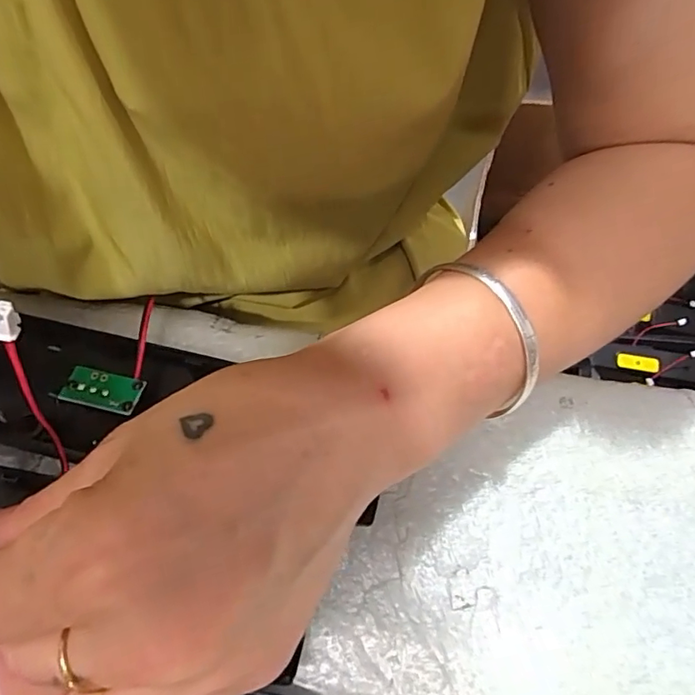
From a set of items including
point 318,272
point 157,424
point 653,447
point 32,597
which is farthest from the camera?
point 318,272

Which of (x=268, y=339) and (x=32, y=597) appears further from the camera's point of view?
(x=268, y=339)

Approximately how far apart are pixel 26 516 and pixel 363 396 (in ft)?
0.32

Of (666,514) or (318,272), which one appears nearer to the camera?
(666,514)

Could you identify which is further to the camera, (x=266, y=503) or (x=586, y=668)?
(x=586, y=668)

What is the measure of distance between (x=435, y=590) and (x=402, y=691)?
34mm

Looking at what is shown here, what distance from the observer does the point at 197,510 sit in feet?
0.37

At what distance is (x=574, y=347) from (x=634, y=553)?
82 mm

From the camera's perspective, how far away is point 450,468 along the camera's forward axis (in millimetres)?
205

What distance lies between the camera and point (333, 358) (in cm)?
15.0

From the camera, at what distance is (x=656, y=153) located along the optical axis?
0.19m

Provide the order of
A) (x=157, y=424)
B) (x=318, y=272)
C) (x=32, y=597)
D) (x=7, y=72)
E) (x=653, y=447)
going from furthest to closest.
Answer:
(x=318, y=272) > (x=653, y=447) > (x=7, y=72) > (x=157, y=424) > (x=32, y=597)

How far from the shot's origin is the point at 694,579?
0.623ft

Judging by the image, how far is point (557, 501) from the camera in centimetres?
20.1

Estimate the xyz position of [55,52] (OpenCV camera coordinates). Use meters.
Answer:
(-0.075, -0.075, 0.135)

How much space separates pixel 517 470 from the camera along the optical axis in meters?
0.20

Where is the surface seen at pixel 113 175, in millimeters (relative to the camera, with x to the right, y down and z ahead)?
(-74, -55, 169)

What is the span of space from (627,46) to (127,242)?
0.19 m

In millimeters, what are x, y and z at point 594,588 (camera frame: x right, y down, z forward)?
(89, 86, 190)

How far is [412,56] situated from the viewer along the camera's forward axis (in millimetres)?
163

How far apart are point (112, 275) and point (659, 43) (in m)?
0.22

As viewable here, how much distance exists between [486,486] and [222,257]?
5.47 inches

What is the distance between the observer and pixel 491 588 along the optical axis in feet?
0.63
